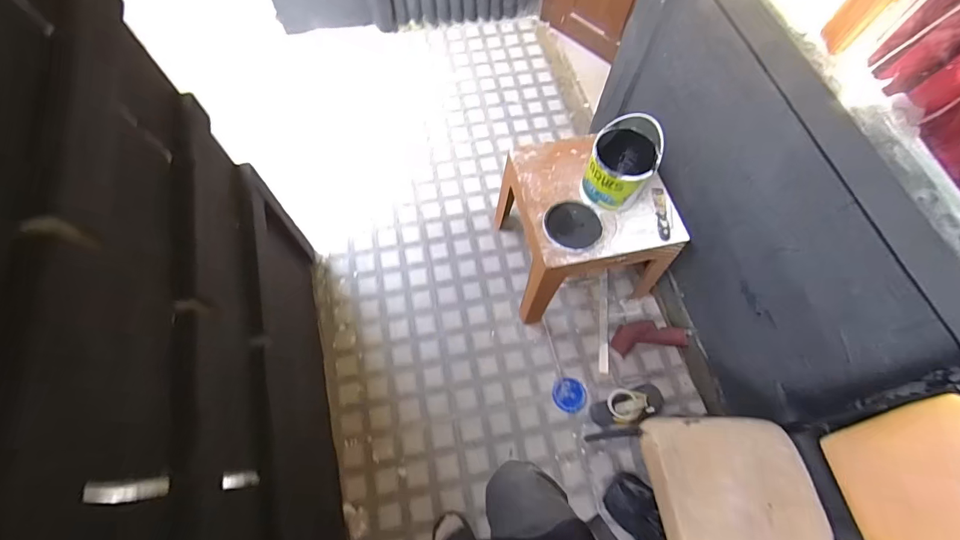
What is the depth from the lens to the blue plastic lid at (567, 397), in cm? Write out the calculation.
Edges: (569, 377), (569, 413)
True size parallel to the image plane: about 12.8 cm
Size in pixels = 413 - 377 = 36 px
Focal length: about 420 px
Depth = focal length * true size / size in pixels = 420 * 12.8 / 36 = 149.3 cm
